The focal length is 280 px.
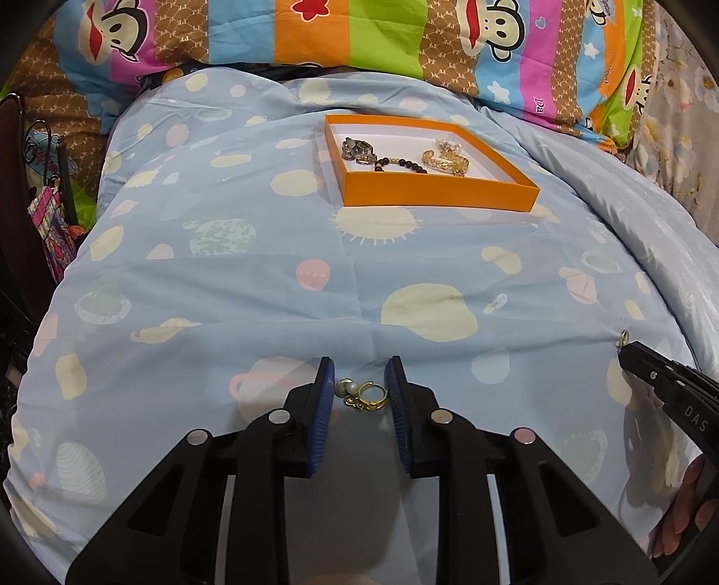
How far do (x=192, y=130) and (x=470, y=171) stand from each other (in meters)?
0.46

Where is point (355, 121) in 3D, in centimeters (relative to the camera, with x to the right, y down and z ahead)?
(-0.5, -23.8, 33.4)

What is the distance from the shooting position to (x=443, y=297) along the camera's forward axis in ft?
0.51

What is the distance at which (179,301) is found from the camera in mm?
144

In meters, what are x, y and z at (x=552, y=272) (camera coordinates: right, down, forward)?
(0.155, -0.016, 0.184)

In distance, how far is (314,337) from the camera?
0.14 metres

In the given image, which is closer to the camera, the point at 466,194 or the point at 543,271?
the point at 543,271

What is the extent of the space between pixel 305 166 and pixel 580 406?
1.008 ft

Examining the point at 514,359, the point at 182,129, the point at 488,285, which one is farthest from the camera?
the point at 182,129

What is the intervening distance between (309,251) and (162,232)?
135mm

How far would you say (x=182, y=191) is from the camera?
0.23 m

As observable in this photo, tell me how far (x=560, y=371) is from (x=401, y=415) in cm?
11.7

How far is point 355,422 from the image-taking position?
112 millimetres

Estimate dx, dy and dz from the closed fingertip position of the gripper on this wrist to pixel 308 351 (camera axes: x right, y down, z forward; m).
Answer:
(-0.025, -0.005, 0.003)

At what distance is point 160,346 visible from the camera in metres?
0.12

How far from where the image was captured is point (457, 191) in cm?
22.1

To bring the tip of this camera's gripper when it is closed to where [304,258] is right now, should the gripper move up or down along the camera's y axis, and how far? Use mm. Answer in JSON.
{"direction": "up", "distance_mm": 56}

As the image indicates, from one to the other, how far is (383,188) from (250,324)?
0.473ft

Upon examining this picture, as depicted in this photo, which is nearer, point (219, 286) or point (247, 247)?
point (219, 286)

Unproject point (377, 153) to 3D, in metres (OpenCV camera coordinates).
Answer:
(0.021, -0.165, 0.301)

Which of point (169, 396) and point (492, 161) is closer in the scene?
point (169, 396)

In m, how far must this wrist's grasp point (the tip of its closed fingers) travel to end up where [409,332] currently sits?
0.03

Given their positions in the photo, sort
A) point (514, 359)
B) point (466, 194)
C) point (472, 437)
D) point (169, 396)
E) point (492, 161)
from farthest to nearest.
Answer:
point (492, 161), point (466, 194), point (514, 359), point (169, 396), point (472, 437)

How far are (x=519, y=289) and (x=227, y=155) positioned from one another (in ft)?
1.11

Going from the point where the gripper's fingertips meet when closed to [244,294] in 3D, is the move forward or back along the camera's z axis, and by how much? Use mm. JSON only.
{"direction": "forward", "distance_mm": 20}

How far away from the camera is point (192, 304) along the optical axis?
0.14m

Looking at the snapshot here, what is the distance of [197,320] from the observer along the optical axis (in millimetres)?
138
